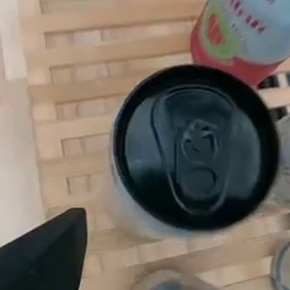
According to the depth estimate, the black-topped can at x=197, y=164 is 4.9 inches from the camera.
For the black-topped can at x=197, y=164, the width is 2.1 inches.
